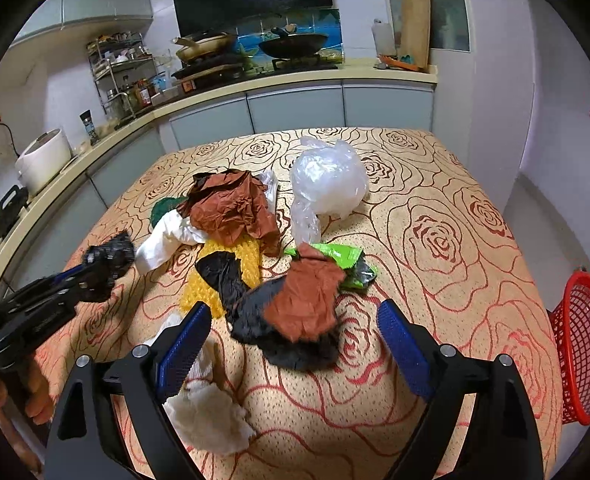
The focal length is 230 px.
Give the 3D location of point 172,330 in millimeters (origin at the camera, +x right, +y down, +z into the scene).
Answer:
(-52, 38, 82)

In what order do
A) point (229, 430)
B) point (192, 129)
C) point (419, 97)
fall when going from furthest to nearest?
1. point (192, 129)
2. point (419, 97)
3. point (229, 430)

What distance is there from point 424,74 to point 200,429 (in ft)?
3.485

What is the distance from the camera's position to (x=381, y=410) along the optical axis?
104mm

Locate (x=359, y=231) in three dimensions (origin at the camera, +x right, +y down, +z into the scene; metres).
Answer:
(0.061, -0.008, 0.215)

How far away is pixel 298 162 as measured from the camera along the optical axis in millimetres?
191

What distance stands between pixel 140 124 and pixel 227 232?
2.895ft

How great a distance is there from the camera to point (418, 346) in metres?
0.071

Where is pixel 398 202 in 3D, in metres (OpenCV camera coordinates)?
(0.115, -0.041, 0.237)

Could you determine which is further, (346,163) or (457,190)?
(457,190)

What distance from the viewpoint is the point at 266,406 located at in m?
0.116

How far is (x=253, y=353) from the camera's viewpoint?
14.5 centimetres

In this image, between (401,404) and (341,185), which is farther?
(341,185)

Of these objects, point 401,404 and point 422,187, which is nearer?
point 401,404

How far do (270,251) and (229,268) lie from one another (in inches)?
2.88

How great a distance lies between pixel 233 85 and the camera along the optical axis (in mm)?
716

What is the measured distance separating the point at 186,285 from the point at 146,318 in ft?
0.173

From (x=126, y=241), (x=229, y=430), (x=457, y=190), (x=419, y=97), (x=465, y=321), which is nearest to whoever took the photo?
(x=229, y=430)

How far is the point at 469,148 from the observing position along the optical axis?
22.02 inches

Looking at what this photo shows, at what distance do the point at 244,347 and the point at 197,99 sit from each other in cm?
94.7

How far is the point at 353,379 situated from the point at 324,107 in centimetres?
87.8

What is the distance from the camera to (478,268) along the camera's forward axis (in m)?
0.160

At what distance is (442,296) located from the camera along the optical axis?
15.1cm
